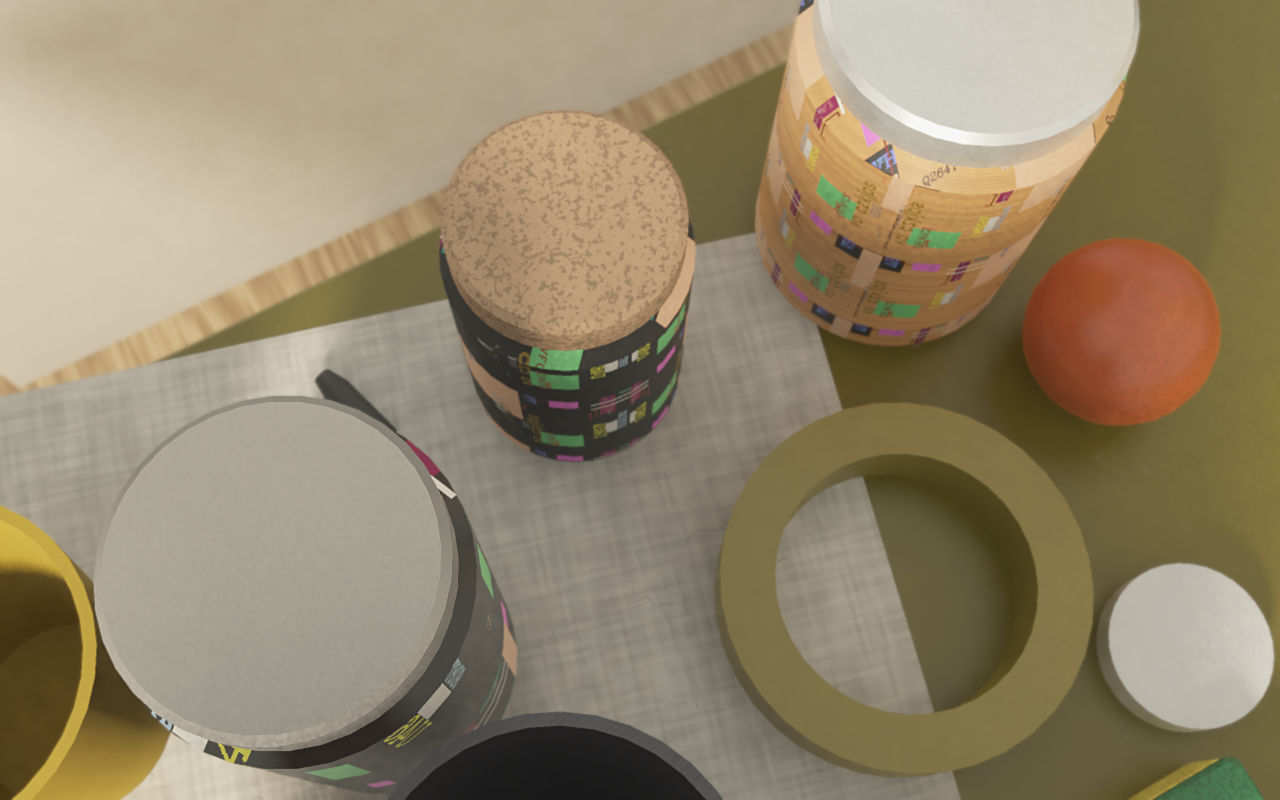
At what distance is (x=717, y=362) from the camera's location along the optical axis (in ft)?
1.449

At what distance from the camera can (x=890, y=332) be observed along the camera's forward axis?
427mm

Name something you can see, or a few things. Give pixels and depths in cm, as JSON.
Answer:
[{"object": "cap", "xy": [1185, 648], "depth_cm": 40.4}, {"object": "jar", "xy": [303, 595], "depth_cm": 26.7}]

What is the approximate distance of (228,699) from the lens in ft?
0.854

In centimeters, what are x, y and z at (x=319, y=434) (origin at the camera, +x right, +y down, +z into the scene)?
(-6.5, 0.7, 27.7)

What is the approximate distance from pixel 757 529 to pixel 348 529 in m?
0.159

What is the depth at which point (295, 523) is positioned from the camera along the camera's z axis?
27.1cm

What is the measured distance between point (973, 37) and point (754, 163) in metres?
0.143

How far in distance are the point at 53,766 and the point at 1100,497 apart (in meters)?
0.306

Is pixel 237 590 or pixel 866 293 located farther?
pixel 866 293

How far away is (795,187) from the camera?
1.260 feet

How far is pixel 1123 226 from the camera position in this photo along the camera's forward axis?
1.508ft

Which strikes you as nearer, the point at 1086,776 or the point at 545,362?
the point at 545,362

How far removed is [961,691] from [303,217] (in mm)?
835

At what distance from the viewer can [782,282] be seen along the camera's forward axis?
43.6 cm

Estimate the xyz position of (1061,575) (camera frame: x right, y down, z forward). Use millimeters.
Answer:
(122, 51, 397)

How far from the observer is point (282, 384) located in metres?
0.437
